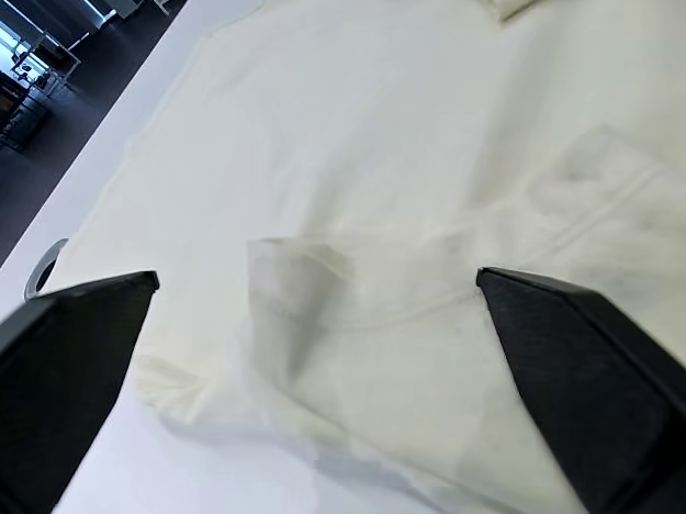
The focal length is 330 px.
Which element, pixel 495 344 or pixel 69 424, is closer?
pixel 69 424

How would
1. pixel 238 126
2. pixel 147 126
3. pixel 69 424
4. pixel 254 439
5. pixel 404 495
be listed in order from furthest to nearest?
pixel 147 126 > pixel 238 126 > pixel 254 439 > pixel 404 495 > pixel 69 424

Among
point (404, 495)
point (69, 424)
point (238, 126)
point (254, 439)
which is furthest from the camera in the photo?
point (238, 126)

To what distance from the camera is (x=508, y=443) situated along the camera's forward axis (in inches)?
3.24

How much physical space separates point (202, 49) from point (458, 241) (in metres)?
0.408

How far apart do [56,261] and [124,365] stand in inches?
12.21

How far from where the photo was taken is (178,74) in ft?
1.267

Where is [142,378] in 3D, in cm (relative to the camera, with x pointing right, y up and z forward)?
(-10.6, -6.4, 17.3)

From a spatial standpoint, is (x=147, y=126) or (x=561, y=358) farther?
(x=147, y=126)

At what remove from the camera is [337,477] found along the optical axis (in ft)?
0.344

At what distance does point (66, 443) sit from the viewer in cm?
6.3

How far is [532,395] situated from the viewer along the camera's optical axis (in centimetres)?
7.4

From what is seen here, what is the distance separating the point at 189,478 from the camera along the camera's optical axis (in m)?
0.133

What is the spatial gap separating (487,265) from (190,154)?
260 mm

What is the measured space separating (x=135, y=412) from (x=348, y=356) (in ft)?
0.401

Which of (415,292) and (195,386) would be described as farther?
(195,386)

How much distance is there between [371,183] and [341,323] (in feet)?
0.247

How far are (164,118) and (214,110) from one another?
84 millimetres

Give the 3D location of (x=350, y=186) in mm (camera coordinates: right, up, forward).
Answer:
(4, 36, 170)

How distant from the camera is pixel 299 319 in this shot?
4.97 inches

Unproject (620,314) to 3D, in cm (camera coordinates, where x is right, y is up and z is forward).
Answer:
(5.1, -1.1, 6.1)

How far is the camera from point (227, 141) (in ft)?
0.852

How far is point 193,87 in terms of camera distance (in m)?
0.344
